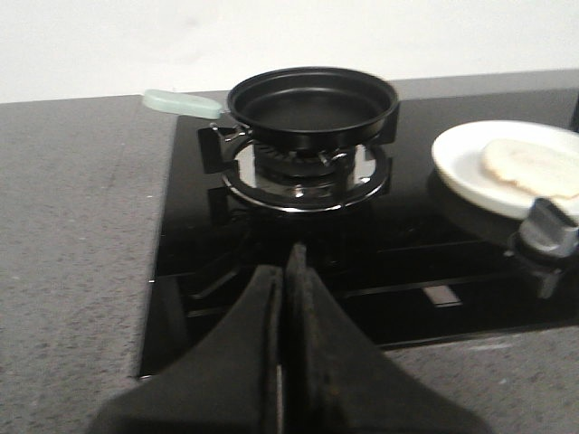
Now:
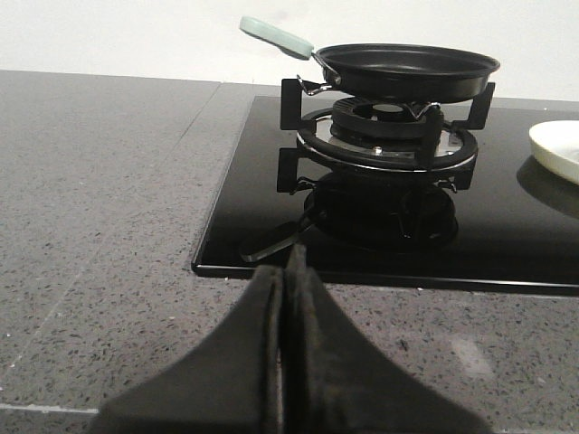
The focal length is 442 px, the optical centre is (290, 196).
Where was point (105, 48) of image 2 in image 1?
[11, 76]
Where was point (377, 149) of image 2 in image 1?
[297, 188]
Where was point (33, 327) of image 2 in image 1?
out of view
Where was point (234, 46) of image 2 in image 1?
[149, 58]
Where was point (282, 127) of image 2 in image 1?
[207, 172]
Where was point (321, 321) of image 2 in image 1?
on the gripper
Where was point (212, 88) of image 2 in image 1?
[133, 106]
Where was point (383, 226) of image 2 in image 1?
hidden
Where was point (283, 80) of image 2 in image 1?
[199, 132]
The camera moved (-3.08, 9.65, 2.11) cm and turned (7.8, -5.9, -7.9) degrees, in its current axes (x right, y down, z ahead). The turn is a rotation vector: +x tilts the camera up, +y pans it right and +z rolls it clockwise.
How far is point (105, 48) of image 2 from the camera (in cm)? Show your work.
Match in image 1: (11, 76)
Lens distortion: small
Without the rotation = (11, 76) rotated by (-7.8, 5.9, 7.9) degrees = (91, 112)
Disparity in y = 112 - 48 = 64 px
Pixels from centre = 112 - 196 = -84 px
Depth = (focal length × move down - pixels from centre × move ahead) / disparity = (442 × 9.65 - (-84) × 2.11) / 64 = (4265.3 - (-177.24)) / 64 = 4442.54 / 64 = 69.4 cm
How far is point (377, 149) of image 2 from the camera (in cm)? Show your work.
Match in image 1: (297, 188)
Lens distortion: small
Without the rotation = (297, 188) rotated by (-7.8, 5.9, 7.9) degrees = (340, 253)
Disparity in y = 253 - 149 = 104 px
Pixels from centre = 253 - 196 = 57 px
Depth = (focal length × move down - pixels from centre × move ahead) / disparity = (442 × 9.65 - 57 × 2.11) / 104 = (4265.3 - 120.27) / 104 = 4145.03 / 104 = 39.9 cm
